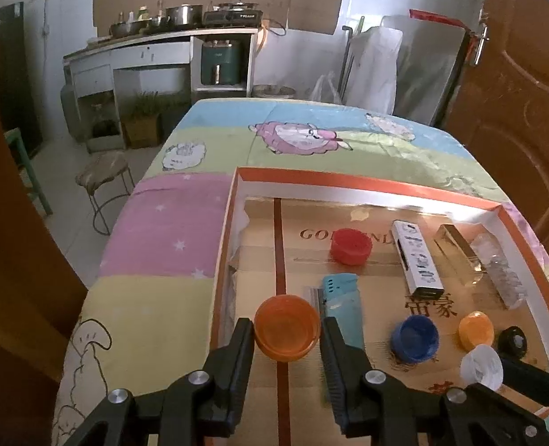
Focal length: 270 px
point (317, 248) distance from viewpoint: 20.2 centimetres
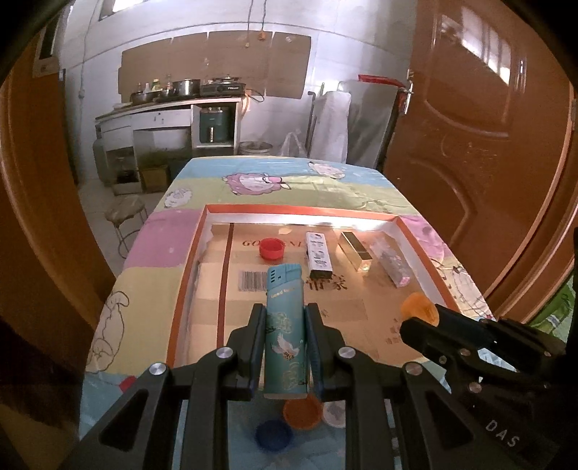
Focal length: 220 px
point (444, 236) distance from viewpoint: 63.0 centimetres
